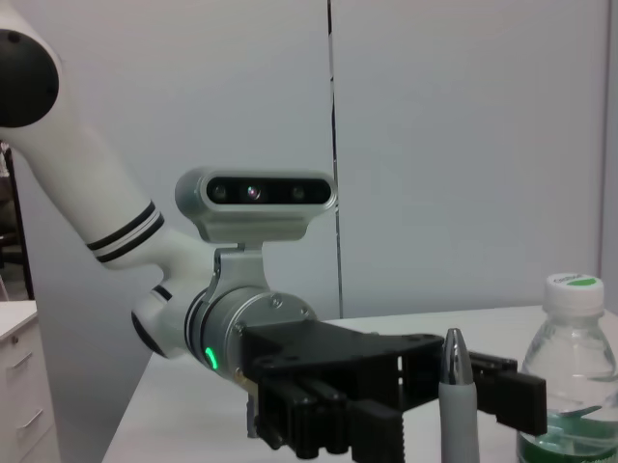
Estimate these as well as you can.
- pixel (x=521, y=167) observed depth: 78 cm
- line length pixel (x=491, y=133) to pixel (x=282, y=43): 30 cm
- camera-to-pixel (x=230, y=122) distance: 76 cm
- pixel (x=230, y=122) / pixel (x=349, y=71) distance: 17 cm
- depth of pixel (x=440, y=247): 81 cm
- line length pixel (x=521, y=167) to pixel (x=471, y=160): 7 cm
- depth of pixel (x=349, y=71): 76 cm
